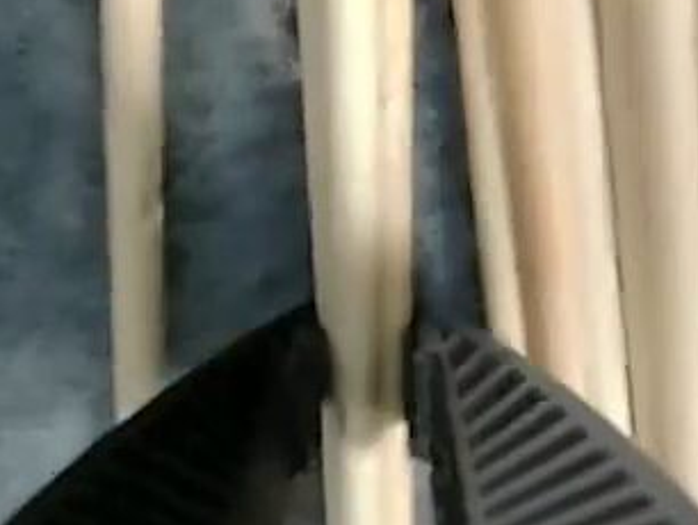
How far apart are the surface at x=60, y=359 and the surface at x=398, y=466 in real space, point to point? Tell me briefly.

41 mm or so.

How far apart, point to point, are the surface at x=525, y=181 and the surface at x=80, y=110? Answer in a sentence.

My estimate is 47 mm.

From where this photo was taken, how far away is the surface at x=525, y=181? Answer in a sentence.

The camera is 108 mm from the surface at x=525, y=181.

Okay, the surface at x=398, y=466 versus the surface at x=80, y=110: which one's closer to the camera? Tell me briefly.

the surface at x=80, y=110

What depth does the camera see the surface at x=283, y=254 at? Tell me briefly.

Close to 112 mm.

Q: distance between the surface at x=17, y=142 and the surface at x=646, y=179? Tell me briefly.

Estimated: 66 mm.

I'm checking: the surface at x=60, y=359 further than 300 mm from the camera?

no

